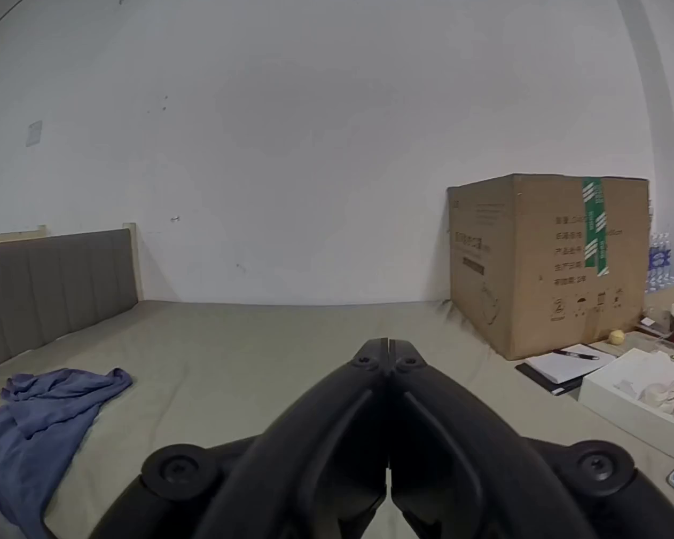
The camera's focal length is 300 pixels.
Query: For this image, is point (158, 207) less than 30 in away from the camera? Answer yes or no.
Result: No.
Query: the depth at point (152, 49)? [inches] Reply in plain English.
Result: Point (152, 49) has a depth from the camera of 46.0 in.
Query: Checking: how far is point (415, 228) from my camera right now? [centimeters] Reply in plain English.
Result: Point (415, 228) lies at roughly 127.1 cm from the camera.
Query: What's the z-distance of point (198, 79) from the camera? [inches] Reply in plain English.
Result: Measured from the camera, point (198, 79) is 47.0 in away.
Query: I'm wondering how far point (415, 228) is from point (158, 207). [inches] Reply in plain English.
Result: The estimated distance from point (415, 228) to point (158, 207) is 48.2 in.
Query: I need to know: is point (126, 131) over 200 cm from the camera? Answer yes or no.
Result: No.
